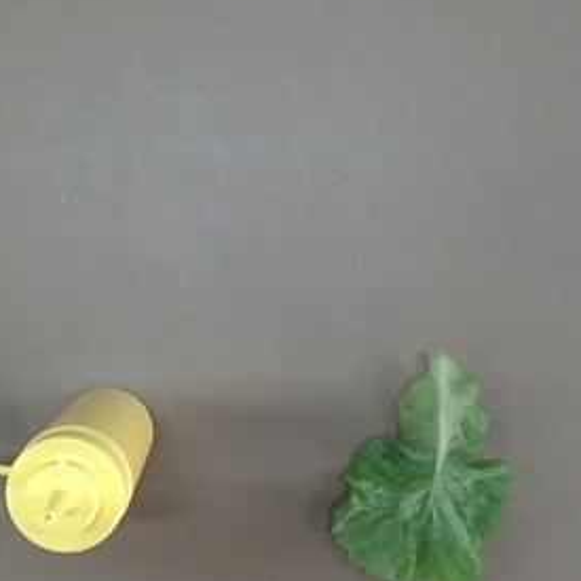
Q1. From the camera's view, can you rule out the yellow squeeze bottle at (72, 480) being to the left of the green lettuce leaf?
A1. No.

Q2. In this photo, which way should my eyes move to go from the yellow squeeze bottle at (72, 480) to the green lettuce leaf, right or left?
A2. Right.

